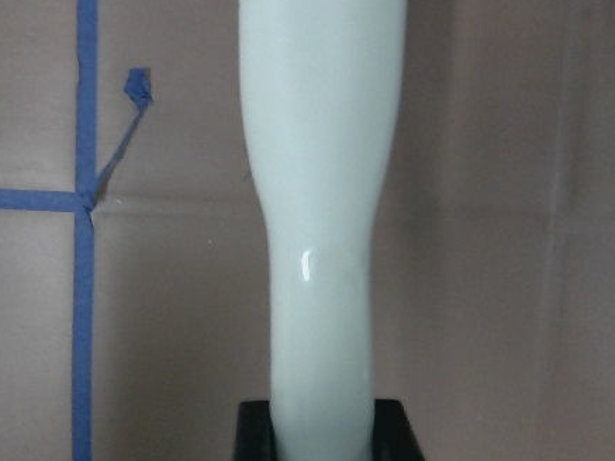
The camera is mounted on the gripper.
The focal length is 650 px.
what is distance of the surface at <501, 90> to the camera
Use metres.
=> 0.329 metres
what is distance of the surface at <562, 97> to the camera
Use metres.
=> 0.332 metres
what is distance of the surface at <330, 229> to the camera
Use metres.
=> 0.148 metres
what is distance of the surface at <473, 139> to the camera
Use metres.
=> 0.331 metres
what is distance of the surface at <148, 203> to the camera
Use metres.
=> 0.323 metres
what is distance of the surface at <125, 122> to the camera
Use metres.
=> 0.316 metres
